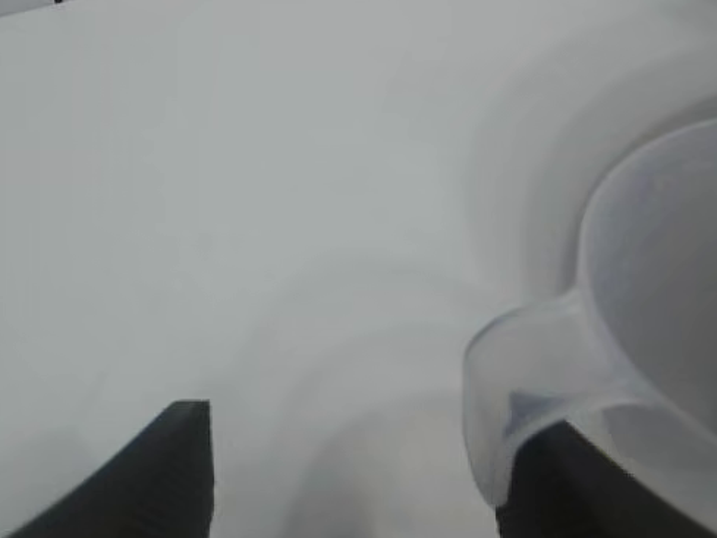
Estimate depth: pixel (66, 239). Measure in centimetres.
It's about 24.2 cm away.
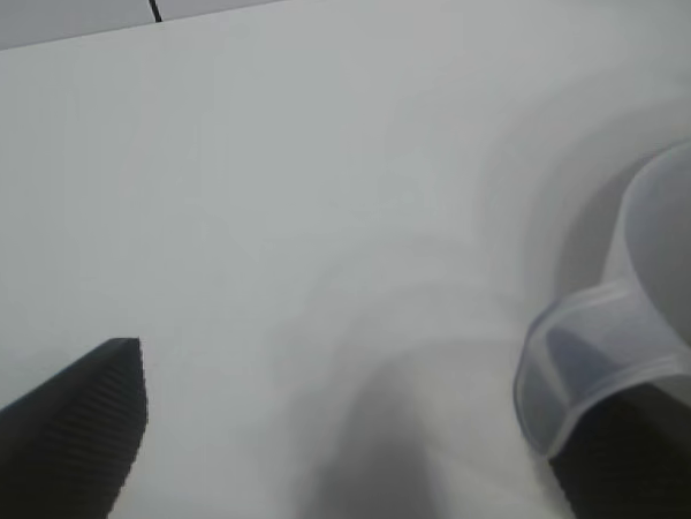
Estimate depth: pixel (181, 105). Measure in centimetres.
It's about 28.5 cm away.
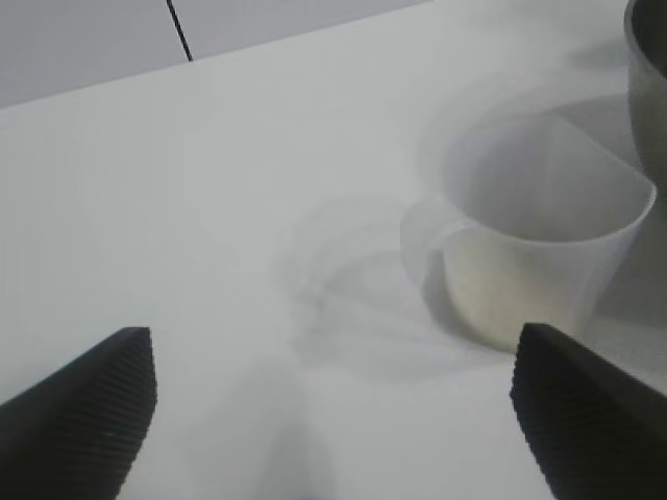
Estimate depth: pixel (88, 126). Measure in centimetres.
It's about 38.9 cm away.
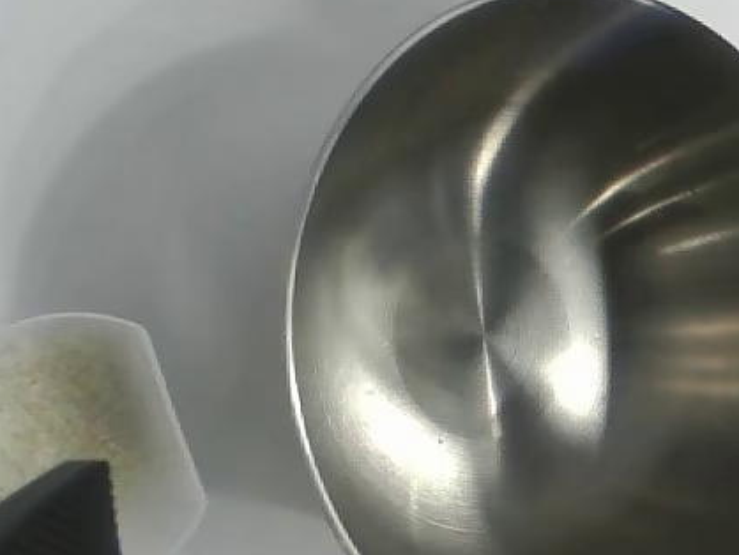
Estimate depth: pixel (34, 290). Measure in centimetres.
It's about 30.7 cm away.
